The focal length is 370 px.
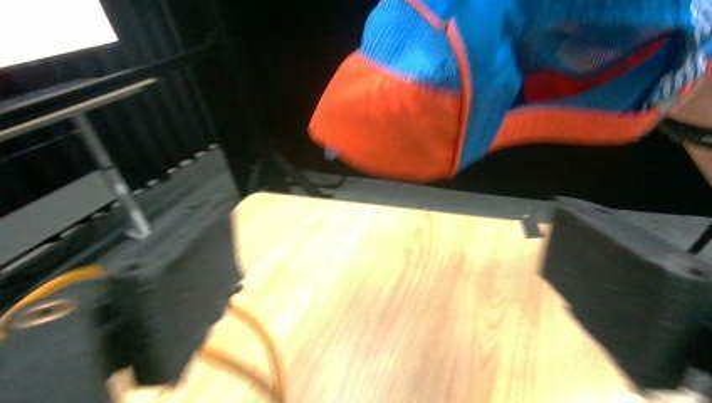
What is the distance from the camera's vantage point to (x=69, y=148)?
176.8 cm

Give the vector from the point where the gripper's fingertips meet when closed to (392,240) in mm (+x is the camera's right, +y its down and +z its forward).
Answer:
(43, 49, 419)

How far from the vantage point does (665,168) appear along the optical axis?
129.4cm

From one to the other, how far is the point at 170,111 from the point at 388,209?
2.16 m

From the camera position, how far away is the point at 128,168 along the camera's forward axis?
2.14 meters

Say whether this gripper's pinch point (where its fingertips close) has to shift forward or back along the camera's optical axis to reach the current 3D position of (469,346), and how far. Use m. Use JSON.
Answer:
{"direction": "forward", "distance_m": 0.256}

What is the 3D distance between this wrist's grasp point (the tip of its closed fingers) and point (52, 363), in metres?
0.08

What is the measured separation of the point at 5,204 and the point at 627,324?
2.19 m

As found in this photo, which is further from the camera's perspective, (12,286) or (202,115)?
(202,115)

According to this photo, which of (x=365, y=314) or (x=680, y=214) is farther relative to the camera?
(x=680, y=214)

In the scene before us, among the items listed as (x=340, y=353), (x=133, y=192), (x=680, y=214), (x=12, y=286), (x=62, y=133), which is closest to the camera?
(x=340, y=353)

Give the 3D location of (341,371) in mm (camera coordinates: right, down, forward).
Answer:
(-15, 172, 368)

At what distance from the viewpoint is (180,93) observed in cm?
232.3

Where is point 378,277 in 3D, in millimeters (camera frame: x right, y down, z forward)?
(29, 98, 473)

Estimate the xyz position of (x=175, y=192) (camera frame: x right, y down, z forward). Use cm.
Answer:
(-107.1, -5.8, 215.3)

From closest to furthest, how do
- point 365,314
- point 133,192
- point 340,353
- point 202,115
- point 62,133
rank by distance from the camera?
point 340,353 < point 365,314 < point 62,133 < point 133,192 < point 202,115

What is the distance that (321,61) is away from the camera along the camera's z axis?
150.7 cm

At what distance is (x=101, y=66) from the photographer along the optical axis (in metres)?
1.96

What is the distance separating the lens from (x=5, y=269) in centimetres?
168.9

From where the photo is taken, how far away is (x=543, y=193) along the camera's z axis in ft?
5.05

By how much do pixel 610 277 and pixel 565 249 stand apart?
0.047 ft

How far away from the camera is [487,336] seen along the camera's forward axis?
376 millimetres

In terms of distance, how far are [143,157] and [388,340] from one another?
2.28 metres

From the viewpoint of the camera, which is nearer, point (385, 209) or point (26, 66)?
point (385, 209)

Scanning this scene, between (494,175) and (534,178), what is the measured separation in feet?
0.52

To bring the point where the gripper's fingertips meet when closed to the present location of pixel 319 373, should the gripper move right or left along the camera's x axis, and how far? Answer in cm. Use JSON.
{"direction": "left", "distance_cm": 4.7}

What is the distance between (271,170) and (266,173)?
2.7 cm
